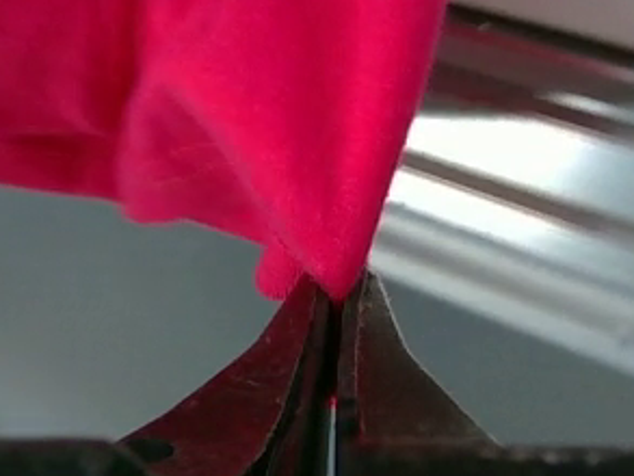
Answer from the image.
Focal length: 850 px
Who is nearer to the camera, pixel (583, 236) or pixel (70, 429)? pixel (583, 236)
